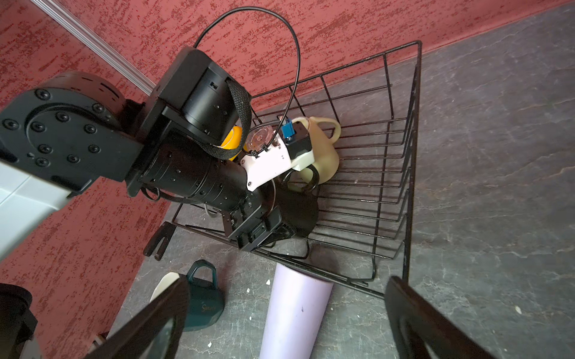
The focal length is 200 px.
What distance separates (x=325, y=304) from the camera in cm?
27.6

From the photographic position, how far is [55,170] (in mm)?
141

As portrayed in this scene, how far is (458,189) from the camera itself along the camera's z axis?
0.942ft

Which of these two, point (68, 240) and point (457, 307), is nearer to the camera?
point (457, 307)

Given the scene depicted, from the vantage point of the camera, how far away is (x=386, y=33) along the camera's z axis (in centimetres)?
43.8

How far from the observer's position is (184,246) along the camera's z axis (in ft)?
1.86

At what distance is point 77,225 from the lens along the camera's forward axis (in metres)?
0.58

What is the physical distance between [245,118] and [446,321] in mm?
183

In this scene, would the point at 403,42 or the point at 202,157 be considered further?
the point at 403,42

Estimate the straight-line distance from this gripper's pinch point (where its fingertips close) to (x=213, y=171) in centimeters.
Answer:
15.0

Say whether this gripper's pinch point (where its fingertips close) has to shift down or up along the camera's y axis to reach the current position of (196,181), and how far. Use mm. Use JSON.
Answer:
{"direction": "up", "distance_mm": 45}

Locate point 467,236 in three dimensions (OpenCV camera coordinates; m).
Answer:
(0.236, 0.073, 0.258)

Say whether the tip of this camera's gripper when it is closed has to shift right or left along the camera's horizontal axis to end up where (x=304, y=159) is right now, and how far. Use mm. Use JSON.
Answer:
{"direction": "right", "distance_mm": 25}

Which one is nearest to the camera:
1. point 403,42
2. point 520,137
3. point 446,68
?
point 520,137

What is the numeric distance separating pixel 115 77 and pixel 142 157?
0.73 metres

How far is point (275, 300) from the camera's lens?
276 millimetres

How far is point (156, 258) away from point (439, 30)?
88.6 centimetres

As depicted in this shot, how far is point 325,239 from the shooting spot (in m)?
0.36

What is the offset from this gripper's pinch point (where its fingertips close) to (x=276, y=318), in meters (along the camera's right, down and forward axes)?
(-0.010, 0.126, 0.171)

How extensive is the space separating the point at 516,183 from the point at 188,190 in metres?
0.40

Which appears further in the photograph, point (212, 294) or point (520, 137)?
point (212, 294)

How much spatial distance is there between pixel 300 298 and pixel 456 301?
0.604 ft

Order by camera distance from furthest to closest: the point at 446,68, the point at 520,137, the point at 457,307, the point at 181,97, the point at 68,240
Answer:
the point at 68,240 > the point at 446,68 > the point at 520,137 > the point at 457,307 > the point at 181,97

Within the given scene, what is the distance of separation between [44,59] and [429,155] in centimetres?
95.3

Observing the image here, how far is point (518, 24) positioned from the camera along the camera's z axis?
348 millimetres

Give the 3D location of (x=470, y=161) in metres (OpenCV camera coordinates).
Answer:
(0.273, -0.020, 0.295)

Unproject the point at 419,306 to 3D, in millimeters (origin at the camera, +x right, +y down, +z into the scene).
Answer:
(51, 46, 76)
